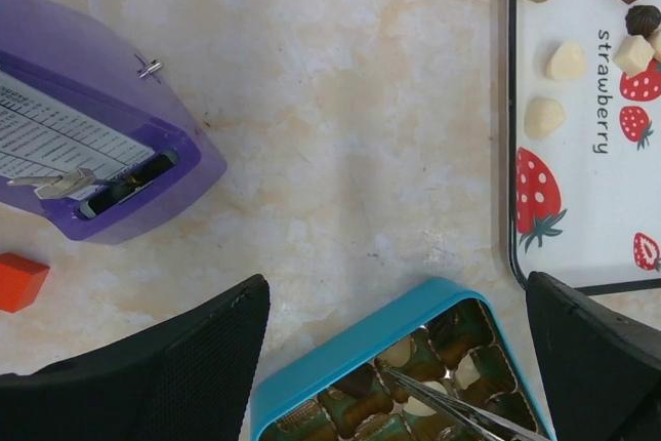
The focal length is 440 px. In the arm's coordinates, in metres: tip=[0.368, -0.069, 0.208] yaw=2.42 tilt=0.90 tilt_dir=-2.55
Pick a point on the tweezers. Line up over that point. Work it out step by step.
Tweezers: at (446, 405)
Spot straight below the gripper: (319, 250)
Error right in the picture ~ 0.091 m
Error up in the picture ~ -0.116 m
Picture right, in the arm's axes = (cos(yaw), sin(yaw)) = (cos(2.42), sin(2.42)) = (-0.751, 0.661)
Picture up, in the arm's axes = (-sin(yaw), cos(yaw)) = (-0.661, -0.751)
Move = error right * picture right + error up * picture up = 0.091 * (-0.751, 0.661) + (-0.116) * (-0.661, -0.751) = (0.008, 0.147) m
Target = tip + move = (0.368, -0.069) + (0.008, 0.147) = (0.376, 0.078) m
Distance to move = sqrt(0.008**2 + 0.147**2) = 0.147 m
Already lined up (within 0.02 m)? 0.147 >= 0.02, so no
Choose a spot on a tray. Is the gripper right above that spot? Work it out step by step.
Tray: at (633, 226)
Spot straight below the gripper: (319, 250)
Error right in the picture ~ 0.292 m
Error up in the picture ~ 0.019 m
Picture right, in the arm's axes = (cos(yaw), sin(yaw)) = (cos(2.42), sin(2.42)) = (-0.751, 0.661)
Picture up, in the arm's axes = (-sin(yaw), cos(yaw)) = (-0.661, -0.751)
Move = error right * picture right + error up * picture up = 0.292 * (-0.751, 0.661) + 0.019 * (-0.661, -0.751) = (-0.232, 0.179) m
Target = tip + move = (0.368, -0.069) + (-0.232, 0.179) = (0.136, 0.110) m
Distance to move = sqrt((-0.232)**2 + 0.179**2) = 0.293 m
Lined up (within 0.02 m)? 0.293 >= 0.02, so no
